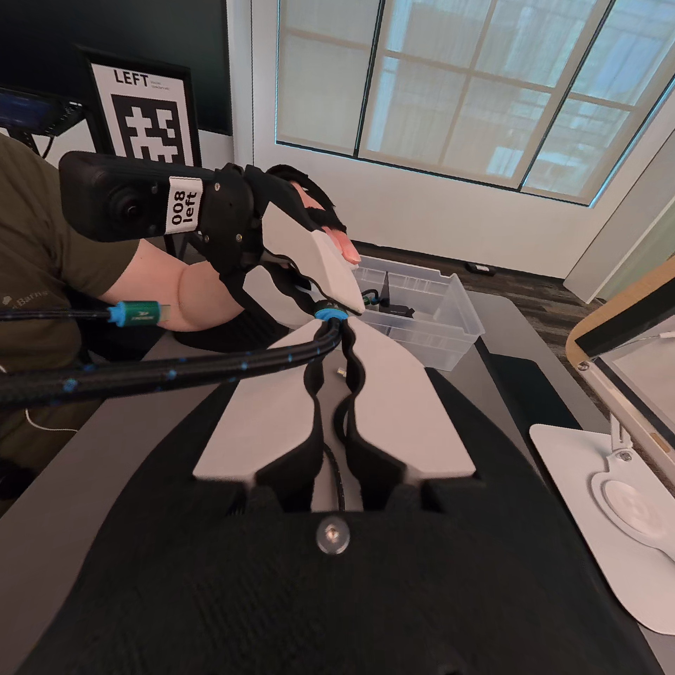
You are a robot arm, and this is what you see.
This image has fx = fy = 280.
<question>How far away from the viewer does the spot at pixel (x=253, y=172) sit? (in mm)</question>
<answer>185 mm</answer>
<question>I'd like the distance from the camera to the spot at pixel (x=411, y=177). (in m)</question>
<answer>2.57 m</answer>
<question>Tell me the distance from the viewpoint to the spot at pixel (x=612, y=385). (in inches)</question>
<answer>12 in</answer>
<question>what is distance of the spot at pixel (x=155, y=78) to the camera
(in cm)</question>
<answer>65 cm</answer>
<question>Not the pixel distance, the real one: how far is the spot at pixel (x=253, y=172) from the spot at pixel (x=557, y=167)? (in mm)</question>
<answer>3389 mm</answer>
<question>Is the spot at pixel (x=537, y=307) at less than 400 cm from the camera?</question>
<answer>yes</answer>
